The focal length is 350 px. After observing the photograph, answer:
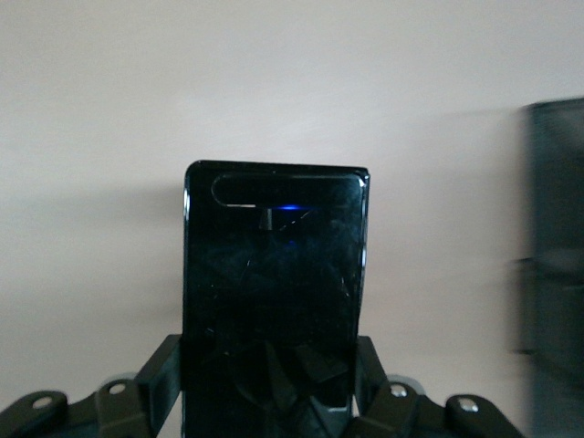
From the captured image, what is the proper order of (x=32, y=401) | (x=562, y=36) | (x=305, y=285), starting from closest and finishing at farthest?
(x=32, y=401) < (x=305, y=285) < (x=562, y=36)

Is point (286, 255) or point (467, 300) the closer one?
point (286, 255)

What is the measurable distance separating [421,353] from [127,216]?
28.2 centimetres

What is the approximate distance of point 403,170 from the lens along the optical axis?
0.29m

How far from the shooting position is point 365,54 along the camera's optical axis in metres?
0.28

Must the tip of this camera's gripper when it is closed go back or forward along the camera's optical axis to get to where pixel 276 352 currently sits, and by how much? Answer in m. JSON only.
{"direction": "back", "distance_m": 0.025}

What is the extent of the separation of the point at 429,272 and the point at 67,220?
0.30 metres

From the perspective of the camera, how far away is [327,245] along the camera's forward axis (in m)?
0.14

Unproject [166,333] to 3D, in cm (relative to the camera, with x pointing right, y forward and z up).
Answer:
(-10.8, 29.8, -9.6)

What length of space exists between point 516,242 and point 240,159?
0.832ft

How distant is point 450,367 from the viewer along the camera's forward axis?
326mm

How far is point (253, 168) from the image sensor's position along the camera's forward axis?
0.14 m

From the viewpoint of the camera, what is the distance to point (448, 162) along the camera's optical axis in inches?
11.70

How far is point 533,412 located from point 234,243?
37.2 cm

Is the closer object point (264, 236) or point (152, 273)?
point (264, 236)

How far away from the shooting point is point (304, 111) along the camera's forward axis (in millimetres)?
282

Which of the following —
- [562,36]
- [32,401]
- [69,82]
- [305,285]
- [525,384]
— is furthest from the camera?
[525,384]

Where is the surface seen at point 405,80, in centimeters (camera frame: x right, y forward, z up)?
(9.0, 28.4, 11.3)

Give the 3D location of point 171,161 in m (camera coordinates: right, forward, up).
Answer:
(-0.098, 0.279, 0.046)

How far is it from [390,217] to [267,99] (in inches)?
5.52

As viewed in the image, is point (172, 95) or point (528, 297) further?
point (528, 297)

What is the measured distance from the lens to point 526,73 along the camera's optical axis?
0.29m

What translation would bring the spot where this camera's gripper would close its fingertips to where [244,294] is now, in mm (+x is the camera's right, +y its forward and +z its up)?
(-9, -27, 31)

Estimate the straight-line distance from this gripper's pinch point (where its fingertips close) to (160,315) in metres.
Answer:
0.17

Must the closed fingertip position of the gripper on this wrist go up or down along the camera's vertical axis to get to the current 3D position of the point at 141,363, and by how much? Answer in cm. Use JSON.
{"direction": "down", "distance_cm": 6.3}

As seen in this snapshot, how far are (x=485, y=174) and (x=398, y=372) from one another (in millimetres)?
193

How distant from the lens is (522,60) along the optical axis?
0.950ft
